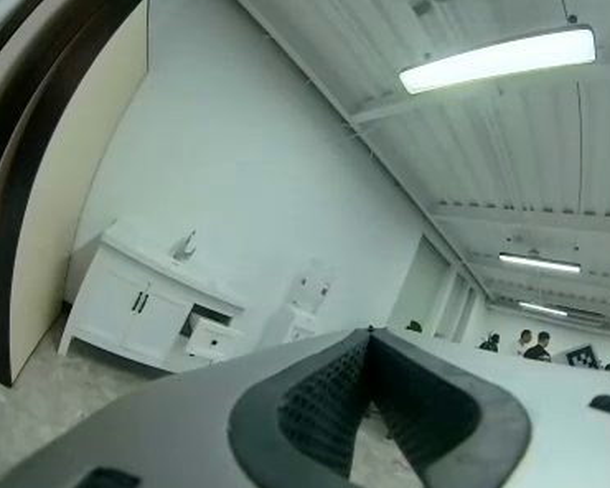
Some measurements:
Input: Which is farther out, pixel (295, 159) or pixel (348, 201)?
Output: pixel (348, 201)
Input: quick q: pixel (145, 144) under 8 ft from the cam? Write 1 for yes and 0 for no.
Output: 1
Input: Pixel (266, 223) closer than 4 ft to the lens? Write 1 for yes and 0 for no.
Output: 0
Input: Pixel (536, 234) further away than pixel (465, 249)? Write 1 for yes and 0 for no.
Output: 0
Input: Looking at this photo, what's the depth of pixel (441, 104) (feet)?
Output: 5.9
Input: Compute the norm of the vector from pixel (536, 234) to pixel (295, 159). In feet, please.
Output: 11.2
